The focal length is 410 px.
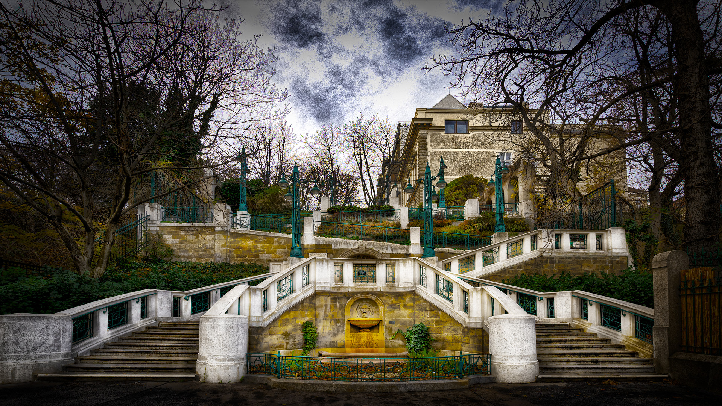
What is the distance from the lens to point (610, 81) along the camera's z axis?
30.9 feet

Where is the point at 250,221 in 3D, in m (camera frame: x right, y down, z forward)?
(-5.71, 0.94, 21.27)

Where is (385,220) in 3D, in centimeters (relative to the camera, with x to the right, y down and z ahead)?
(161, 116, 2688)

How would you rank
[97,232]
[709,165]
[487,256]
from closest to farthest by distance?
[709,165] → [487,256] → [97,232]

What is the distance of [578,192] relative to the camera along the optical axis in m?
9.73

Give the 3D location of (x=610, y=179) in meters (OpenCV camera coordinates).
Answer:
(10.28, -0.98, 17.02)

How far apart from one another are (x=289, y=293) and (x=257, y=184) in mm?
24454

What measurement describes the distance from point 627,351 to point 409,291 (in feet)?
16.5

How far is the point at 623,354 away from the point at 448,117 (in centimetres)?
3157

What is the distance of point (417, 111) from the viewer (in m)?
38.5

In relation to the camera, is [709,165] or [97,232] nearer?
[709,165]

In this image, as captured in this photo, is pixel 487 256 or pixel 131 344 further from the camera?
pixel 487 256

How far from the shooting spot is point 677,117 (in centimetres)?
938

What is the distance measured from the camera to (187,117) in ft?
43.7

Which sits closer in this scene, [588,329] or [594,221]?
[588,329]

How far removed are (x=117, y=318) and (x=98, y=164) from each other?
14.5 metres

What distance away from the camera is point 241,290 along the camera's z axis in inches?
352

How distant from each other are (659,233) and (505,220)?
774 centimetres

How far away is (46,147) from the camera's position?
12.3 metres

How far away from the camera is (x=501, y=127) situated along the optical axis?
10.5m

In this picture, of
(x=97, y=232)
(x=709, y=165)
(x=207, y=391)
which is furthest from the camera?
(x=97, y=232)

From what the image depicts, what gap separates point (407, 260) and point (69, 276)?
28.0ft

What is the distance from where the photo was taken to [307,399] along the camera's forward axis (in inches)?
259
